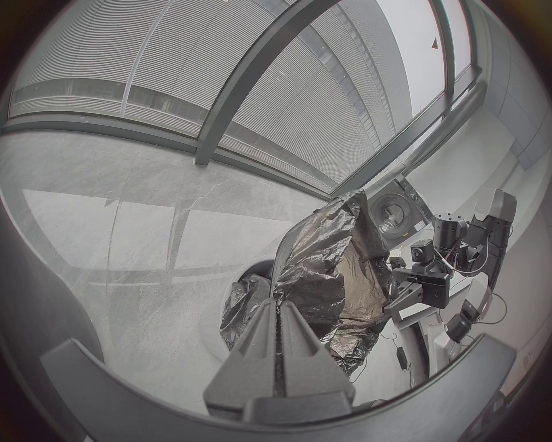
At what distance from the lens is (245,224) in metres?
0.62

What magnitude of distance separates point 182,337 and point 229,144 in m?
0.88

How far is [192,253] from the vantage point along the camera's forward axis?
402 mm

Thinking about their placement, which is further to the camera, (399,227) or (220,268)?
(399,227)

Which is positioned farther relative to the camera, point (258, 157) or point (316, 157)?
point (316, 157)

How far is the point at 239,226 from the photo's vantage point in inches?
23.32

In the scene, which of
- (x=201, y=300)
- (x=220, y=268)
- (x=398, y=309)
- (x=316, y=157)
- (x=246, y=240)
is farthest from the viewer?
(x=316, y=157)

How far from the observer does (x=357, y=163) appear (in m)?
1.33

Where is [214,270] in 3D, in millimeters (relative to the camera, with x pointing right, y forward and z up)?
(-189, 419, -149)

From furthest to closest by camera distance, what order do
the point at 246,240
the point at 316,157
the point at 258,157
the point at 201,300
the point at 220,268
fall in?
the point at 316,157, the point at 258,157, the point at 246,240, the point at 220,268, the point at 201,300

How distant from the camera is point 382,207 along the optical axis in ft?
4.46

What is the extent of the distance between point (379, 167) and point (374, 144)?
0.26m

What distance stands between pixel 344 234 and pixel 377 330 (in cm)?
20.4

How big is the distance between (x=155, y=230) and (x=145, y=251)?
0.243ft

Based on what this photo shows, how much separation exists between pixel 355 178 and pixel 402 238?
800mm

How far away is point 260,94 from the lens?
1.922ft

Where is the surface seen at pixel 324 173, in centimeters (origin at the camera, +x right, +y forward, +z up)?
(45.3, 131.3, 45.1)

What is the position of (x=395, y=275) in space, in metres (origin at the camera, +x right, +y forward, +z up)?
(0.212, 0.210, -0.096)

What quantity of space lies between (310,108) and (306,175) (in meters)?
0.59

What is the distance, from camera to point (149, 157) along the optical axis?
0.47 meters

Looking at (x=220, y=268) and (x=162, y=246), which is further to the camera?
(x=220, y=268)

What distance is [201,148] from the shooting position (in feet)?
1.91

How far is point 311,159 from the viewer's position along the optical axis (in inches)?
43.61
